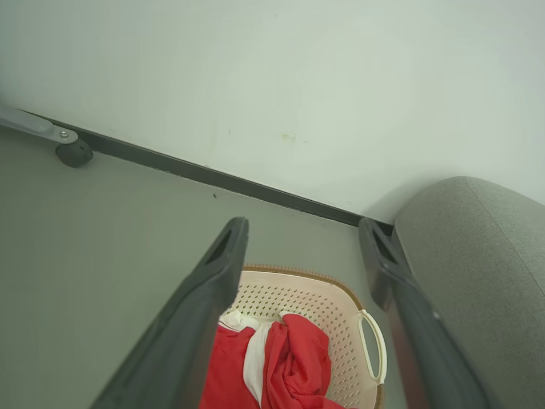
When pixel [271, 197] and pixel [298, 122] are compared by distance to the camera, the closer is pixel [298, 122].
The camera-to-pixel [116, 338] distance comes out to 0.44m.
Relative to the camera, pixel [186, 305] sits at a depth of 0.07m.
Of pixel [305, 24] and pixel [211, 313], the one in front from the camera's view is pixel [211, 313].
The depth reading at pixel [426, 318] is 0.07m.
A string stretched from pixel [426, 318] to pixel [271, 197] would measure 0.69m.
